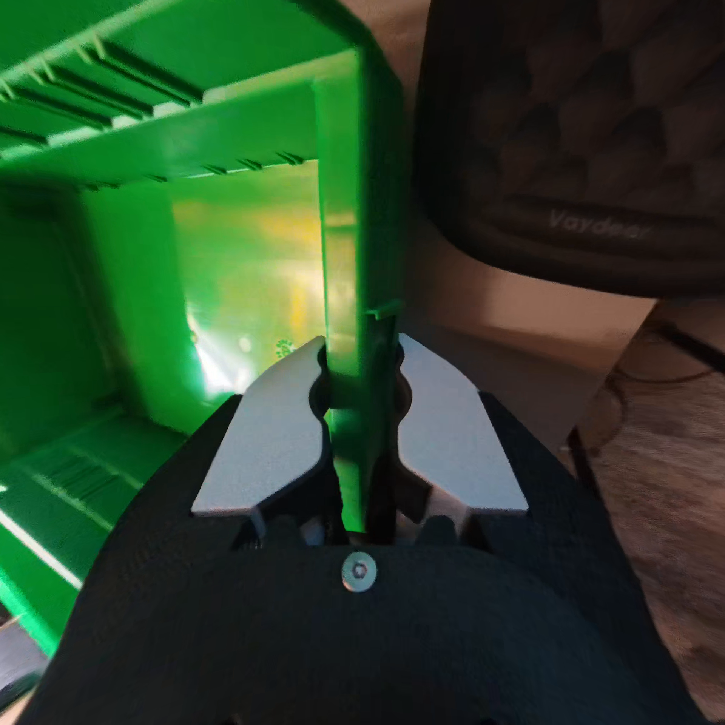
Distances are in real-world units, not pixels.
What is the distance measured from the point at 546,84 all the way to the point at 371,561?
12.2 cm

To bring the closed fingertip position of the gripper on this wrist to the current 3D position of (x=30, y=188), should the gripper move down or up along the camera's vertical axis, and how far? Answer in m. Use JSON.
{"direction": "up", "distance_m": 0.104}

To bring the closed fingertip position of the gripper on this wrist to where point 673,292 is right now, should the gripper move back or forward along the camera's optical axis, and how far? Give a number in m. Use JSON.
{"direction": "back", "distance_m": 0.054}

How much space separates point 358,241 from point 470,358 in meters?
0.075

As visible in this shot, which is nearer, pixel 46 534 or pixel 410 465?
pixel 410 465

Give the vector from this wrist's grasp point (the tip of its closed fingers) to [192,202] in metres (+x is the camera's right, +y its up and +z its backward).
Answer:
(-0.090, 0.076, -0.019)

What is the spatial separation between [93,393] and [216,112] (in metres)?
0.268

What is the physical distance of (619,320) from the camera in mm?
106

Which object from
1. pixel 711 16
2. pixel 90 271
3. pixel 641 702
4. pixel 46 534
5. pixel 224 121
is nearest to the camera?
pixel 641 702

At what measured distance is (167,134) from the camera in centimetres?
11.0

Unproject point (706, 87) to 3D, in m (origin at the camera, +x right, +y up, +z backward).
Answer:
(0.079, 0.063, -0.070)

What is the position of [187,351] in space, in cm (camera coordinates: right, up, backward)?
(-12.1, 0.8, -21.2)

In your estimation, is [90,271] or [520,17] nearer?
[520,17]

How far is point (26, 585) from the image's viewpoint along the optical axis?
0.983ft

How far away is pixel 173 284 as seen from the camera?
19.4cm

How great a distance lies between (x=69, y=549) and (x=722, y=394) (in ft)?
3.506

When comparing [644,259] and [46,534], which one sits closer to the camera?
[644,259]

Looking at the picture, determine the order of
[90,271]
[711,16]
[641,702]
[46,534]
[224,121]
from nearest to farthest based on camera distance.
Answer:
[641,702], [711,16], [224,121], [46,534], [90,271]

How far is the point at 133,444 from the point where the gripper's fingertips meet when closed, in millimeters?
218

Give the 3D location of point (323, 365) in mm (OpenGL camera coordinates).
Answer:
(-15, -1, -117)

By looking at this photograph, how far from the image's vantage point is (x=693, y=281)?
0.279ft

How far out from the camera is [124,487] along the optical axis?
20.4 cm

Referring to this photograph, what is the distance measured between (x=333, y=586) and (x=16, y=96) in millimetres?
159

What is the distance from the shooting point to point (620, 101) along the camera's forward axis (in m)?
0.076

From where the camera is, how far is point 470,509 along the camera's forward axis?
0.062 meters

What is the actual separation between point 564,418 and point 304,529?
0.109m

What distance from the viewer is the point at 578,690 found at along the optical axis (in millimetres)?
38
